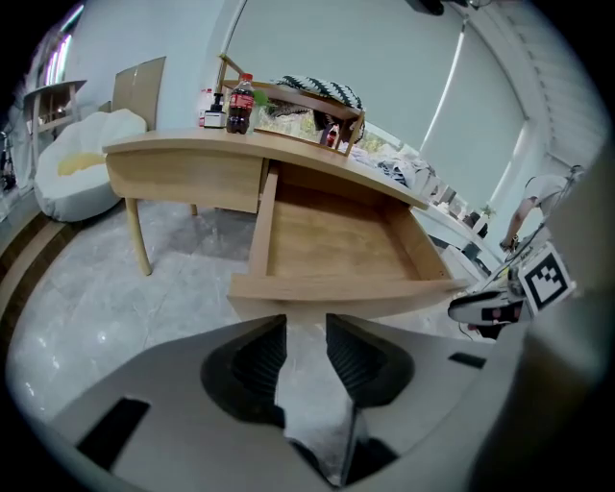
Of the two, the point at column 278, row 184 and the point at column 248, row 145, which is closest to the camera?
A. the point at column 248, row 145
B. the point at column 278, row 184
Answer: A
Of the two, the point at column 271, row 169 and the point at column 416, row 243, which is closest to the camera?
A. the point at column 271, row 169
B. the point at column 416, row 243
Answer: A
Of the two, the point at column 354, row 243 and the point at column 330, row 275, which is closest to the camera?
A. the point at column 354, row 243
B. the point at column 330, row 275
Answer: B
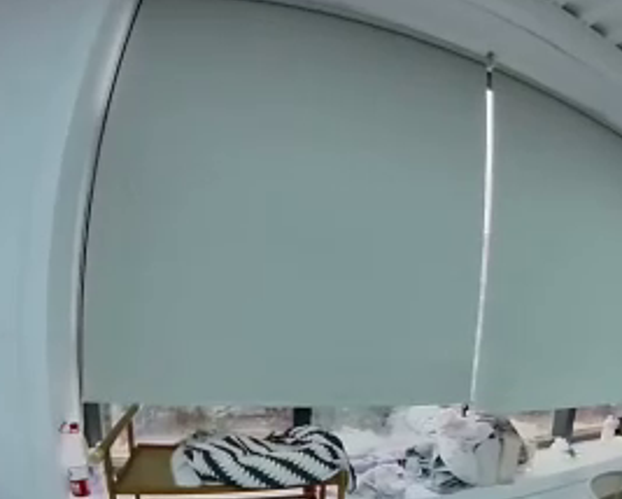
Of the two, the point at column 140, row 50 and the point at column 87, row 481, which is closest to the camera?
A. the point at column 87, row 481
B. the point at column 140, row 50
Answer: A
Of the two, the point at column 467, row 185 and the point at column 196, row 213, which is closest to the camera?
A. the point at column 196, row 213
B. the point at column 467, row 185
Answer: A
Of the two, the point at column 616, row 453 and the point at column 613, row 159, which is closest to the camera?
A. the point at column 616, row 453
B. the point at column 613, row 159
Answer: A
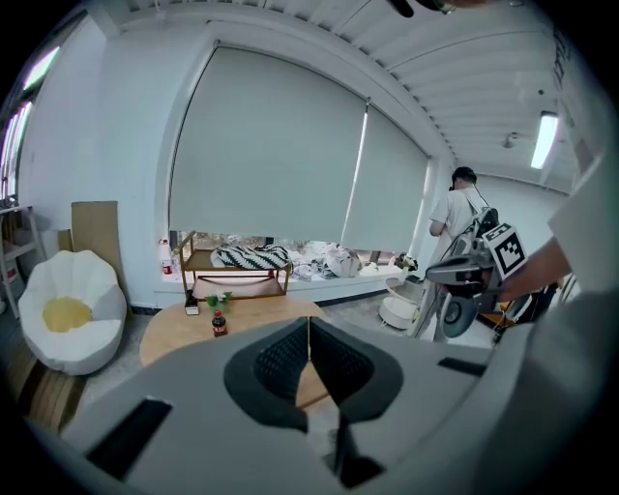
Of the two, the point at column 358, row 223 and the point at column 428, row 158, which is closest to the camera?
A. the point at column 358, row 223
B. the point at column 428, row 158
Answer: A
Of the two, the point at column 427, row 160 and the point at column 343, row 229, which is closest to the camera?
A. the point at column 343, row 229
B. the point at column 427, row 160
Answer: A
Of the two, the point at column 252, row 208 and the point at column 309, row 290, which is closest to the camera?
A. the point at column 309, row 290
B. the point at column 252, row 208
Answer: B
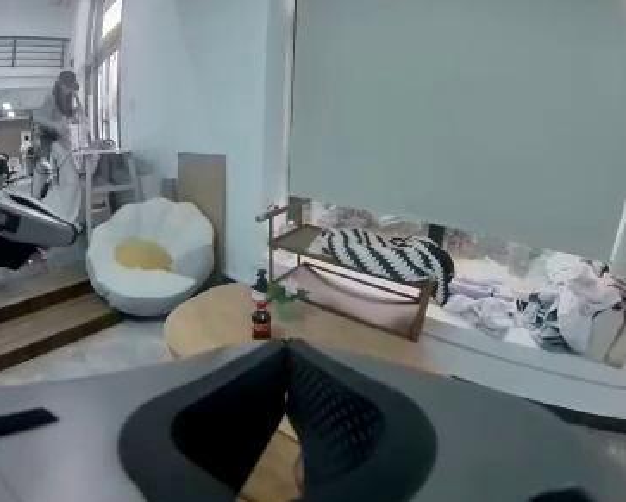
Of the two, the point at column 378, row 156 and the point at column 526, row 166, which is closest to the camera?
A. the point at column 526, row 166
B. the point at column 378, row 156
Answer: A
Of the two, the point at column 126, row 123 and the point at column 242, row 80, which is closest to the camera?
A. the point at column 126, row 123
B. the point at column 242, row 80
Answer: B
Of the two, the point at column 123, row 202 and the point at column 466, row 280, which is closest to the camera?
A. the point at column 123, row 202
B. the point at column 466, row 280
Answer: B
